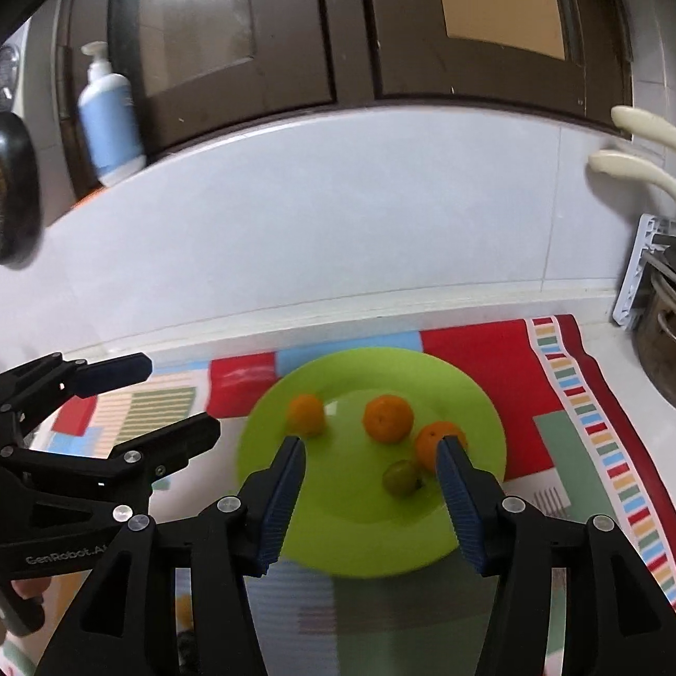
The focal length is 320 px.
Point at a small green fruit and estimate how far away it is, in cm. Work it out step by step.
Position in the image: (401, 478)
Endpoints: (383, 487), (419, 472)
Apparent span = √((419 − 383)² + (487 − 472)²) = 39 px
Actual span ≈ 2.7 cm
Depth = focal length × actual span ÷ apparent span = 320 × 2.7 ÷ 39 = 22.2 cm
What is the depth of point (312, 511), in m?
0.21
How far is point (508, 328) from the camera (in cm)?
32.9
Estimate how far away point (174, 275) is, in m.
0.28
